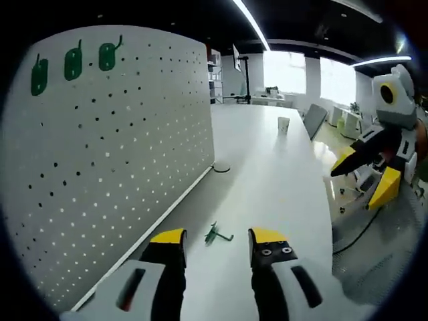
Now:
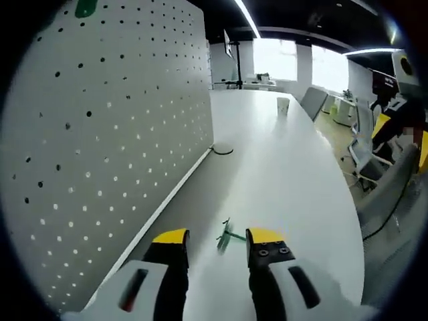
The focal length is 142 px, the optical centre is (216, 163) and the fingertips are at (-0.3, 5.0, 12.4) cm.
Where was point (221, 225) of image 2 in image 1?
[212, 231]
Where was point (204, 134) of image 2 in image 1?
[206, 155]
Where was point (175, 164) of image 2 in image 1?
[181, 180]
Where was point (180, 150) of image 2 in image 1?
[185, 169]
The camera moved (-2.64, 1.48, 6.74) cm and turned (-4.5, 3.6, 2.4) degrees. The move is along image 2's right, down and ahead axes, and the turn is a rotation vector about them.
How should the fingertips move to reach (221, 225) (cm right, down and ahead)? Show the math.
In image 1: (212, 231)
Lens distortion: too large to triangulate
Depth by eye ~ 18.9 cm
Right of the camera ~ 0.8 cm
Down from the camera ~ 8.8 cm
From the fingertips = (right, down, depth) - fingertips = (0.8, 8.8, 18.9) - (-0.3, 5.0, 12.4) = (1.1, 3.8, 6.5) cm
Would the fingertips close on that exact spot? no
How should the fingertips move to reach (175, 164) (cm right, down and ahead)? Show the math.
In image 1: (181, 180)
Lens distortion: small
Without the rotation = (181, 180) rotated by (4.5, -3.6, -2.4) degrees = (172, 171)
Shift in y = 171 - 164 = 7 px, too small to triangulate
Depth by eye ~ 23.7 cm
Right of the camera ~ -7.0 cm
Down from the camera ~ 0.3 cm
From the fingertips = (right, down, depth) - fingertips = (-7.0, 0.3, 23.7) - (-0.3, 5.0, 12.4) = (-6.7, -4.7, 11.3) cm
Would the fingertips close on that exact spot? no
